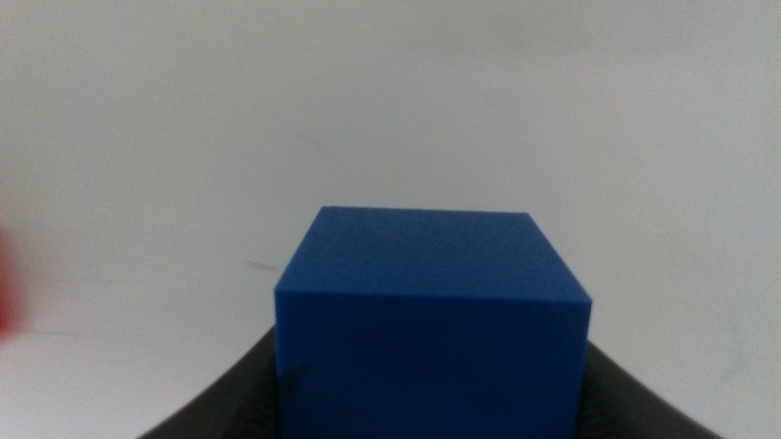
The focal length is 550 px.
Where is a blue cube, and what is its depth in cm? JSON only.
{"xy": [435, 303], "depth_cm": 9.5}
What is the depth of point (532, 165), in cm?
22.7
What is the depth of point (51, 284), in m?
0.251
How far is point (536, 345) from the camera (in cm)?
9.6
